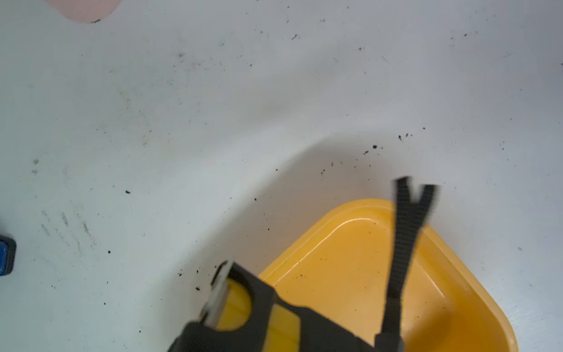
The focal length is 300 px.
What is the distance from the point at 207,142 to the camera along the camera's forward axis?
29.2 cm

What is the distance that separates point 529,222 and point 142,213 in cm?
34.4

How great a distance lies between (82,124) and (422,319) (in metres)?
0.36

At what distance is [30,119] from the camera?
32.3 centimetres

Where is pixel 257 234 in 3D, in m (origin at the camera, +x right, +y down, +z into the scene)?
(-0.022, 0.051, 0.281)

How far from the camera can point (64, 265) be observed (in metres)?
0.31

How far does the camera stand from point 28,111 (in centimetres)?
32.4

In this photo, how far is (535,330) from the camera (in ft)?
0.79

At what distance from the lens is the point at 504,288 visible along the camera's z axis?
0.25 meters

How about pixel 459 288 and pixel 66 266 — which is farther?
pixel 66 266

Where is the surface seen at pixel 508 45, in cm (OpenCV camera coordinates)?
(18.6, -9.9, 25.5)

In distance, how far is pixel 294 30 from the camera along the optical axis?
0.28m

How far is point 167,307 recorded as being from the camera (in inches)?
11.51

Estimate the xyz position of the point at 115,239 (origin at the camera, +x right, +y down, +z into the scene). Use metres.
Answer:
(-0.166, 0.060, 0.304)

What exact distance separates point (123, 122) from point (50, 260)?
156 millimetres

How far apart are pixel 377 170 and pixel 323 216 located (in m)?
0.06

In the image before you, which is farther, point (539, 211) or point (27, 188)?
point (27, 188)

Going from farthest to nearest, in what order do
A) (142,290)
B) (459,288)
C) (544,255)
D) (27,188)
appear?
(27,188) → (142,290) → (544,255) → (459,288)

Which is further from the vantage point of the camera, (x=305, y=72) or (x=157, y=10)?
(x=157, y=10)

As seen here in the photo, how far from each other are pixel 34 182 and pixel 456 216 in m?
0.41

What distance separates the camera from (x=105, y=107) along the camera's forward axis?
310 mm

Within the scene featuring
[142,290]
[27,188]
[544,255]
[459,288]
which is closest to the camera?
[459,288]

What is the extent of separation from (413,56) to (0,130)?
0.42 meters
